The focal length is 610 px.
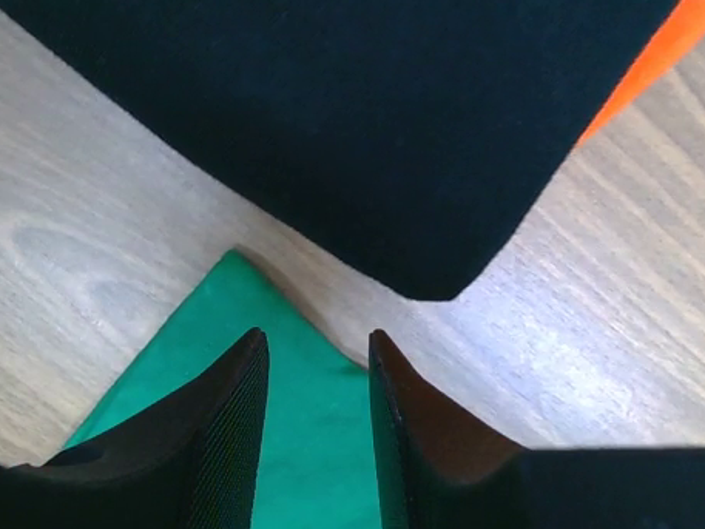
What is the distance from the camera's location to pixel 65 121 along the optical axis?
6.60 inches

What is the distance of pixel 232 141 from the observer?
0.093 metres

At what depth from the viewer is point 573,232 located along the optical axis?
0.622 feet

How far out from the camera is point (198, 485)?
0.079m

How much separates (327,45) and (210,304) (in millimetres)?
111

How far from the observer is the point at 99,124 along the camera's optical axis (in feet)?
0.554

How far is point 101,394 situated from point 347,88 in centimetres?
13.9

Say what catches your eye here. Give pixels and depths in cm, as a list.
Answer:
- black t-shirt (307, 47): 8.8 cm

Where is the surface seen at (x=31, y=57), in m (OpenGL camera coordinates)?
(-0.088, 0.057, -0.164)

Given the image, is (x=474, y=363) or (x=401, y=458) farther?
(x=474, y=363)

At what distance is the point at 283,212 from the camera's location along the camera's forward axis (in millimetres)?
99

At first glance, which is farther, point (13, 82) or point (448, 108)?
point (13, 82)

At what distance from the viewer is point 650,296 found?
0.197 metres

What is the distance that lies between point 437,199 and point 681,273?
5.56 inches

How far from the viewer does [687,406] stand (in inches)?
8.11

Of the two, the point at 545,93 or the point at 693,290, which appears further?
the point at 693,290

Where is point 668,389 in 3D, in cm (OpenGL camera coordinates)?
(10.7, -4.2, -20.4)

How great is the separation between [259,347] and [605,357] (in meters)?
0.123
